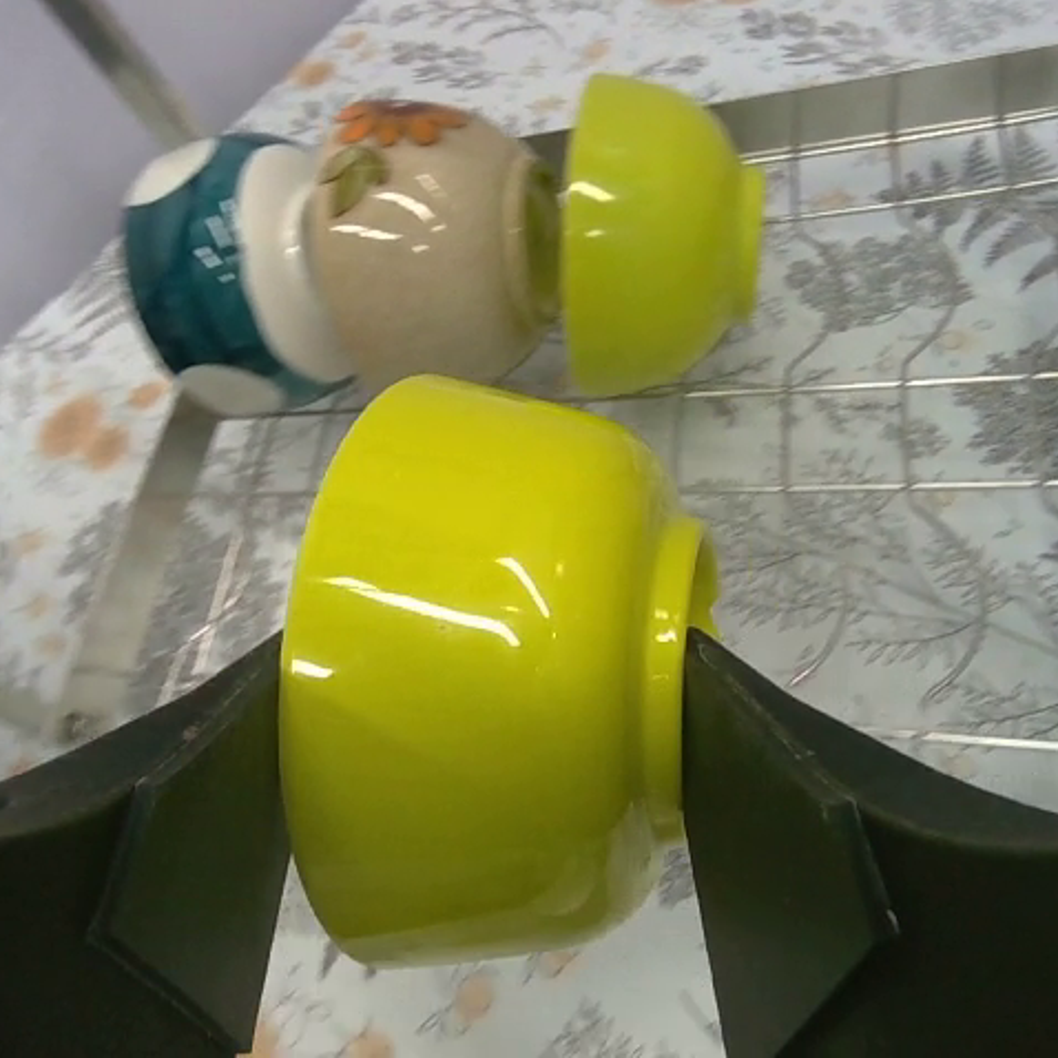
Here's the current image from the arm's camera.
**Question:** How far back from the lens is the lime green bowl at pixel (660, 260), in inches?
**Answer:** 10.6 in

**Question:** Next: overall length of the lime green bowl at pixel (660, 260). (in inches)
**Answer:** 3.7 in

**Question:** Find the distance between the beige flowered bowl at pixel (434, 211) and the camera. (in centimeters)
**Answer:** 28.5 cm

